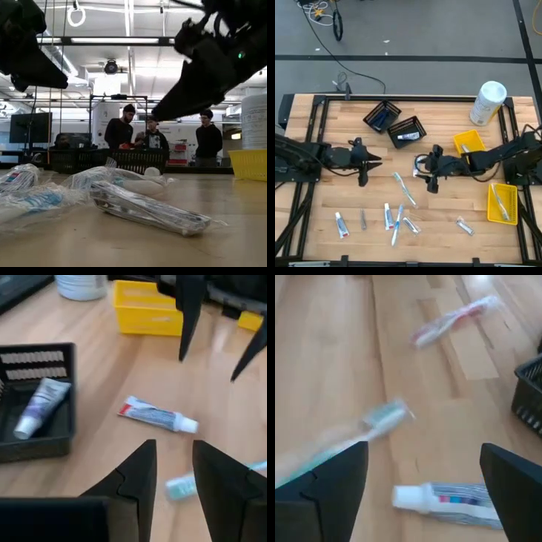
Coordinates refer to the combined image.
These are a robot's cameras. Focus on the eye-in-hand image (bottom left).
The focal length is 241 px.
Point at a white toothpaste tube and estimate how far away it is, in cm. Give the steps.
Pixel: (158, 416)
Opposite edges: (123, 405), (197, 427)
Apparent size = sqrt((197 - 123)^2 + (427 - 405)^2) = 77 px
Actual size ≈ 10.1 cm
Depth = focal length * actual size / apparent size = 241 * 10.1 / 77 = 31.6 cm
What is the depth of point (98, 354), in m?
0.395
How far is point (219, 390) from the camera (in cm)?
36.6
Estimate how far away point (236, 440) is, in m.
0.305
